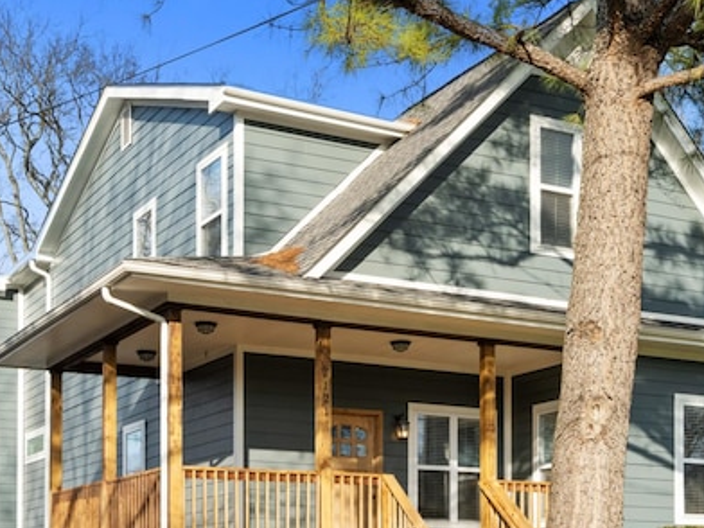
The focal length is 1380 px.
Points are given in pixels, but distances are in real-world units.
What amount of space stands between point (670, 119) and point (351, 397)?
558cm

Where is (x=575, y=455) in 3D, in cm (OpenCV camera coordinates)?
(182, 156, 1114)

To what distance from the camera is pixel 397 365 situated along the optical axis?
16.8 meters

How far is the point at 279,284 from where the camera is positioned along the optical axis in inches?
515

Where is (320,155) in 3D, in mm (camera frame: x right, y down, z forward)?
(-386, -1336, 17061)

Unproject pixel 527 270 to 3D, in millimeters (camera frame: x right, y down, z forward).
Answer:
(2094, 75, 16452)

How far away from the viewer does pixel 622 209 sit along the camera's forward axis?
1164 cm

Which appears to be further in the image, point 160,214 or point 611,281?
point 160,214

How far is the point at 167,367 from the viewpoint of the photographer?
13086 mm

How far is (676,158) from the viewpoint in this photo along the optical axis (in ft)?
58.5

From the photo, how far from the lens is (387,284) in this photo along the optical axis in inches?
593

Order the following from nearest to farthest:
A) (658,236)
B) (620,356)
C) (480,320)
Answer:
(620,356) < (480,320) < (658,236)

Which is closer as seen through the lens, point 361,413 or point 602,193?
point 602,193

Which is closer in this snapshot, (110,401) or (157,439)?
(110,401)

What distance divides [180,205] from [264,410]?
3.68m

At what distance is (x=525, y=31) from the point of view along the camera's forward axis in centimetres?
1156

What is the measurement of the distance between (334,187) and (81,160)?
591cm

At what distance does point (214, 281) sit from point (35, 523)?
11.6 metres

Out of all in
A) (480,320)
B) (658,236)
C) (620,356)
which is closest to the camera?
(620,356)

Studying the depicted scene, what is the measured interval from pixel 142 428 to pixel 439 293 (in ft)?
17.0

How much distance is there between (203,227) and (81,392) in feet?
16.7

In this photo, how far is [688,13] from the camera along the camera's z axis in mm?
11830

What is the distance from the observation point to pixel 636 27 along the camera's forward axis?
11925 mm
